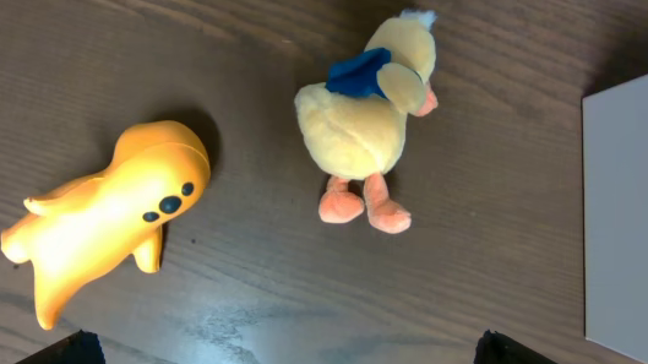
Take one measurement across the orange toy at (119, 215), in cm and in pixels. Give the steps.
Actual size ≈ 12.8 cm
Edges: (35, 274), (206, 156)
Size in pixels = √((206 - 35)² + (274 - 156)²) = 208 px
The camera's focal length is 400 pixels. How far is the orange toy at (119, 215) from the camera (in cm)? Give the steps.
Distance = focal length · actual size / size in pixels = 400 · 12.8 / 208 = 24.6 cm
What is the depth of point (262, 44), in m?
0.30
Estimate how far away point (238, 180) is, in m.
0.30
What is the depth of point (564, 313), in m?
0.30
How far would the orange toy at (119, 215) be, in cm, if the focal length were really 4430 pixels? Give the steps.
Distance = focal length · actual size / size in pixels = 4430 · 12.8 / 208 = 272.6 cm
